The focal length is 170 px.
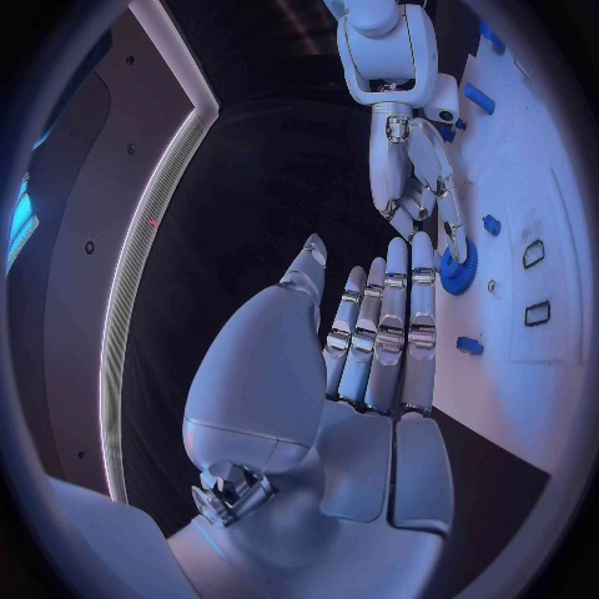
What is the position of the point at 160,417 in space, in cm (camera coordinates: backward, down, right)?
(-77.0, 59.4, -90.4)

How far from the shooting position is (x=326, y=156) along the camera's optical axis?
0.761 metres

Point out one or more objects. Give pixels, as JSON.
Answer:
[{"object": "gear", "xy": [458, 270]}]

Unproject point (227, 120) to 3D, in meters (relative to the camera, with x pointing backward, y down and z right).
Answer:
(-0.965, -1.115, -0.577)

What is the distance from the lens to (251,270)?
76.1 cm

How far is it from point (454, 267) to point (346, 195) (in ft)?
2.164

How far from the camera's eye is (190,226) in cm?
87.4

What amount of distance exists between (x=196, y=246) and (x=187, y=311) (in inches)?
11.58

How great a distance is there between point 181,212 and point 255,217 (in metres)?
0.597

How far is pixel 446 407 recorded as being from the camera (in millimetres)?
149

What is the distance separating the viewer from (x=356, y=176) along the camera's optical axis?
0.721m

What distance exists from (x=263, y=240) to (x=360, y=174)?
1.745ft

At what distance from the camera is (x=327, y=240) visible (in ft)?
2.325

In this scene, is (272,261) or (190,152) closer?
(272,261)

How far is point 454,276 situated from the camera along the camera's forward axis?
0.167m

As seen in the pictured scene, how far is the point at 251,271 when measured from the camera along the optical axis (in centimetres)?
76.1
